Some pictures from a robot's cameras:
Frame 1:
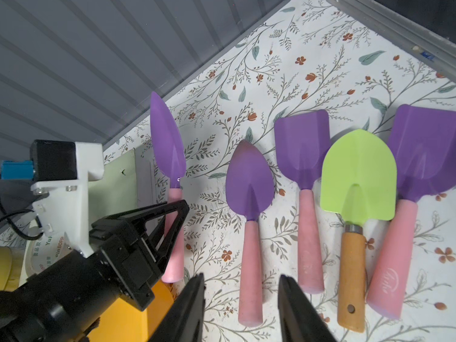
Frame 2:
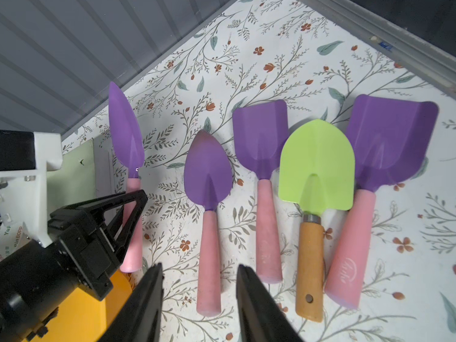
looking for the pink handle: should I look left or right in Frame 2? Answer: right
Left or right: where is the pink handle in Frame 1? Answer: right
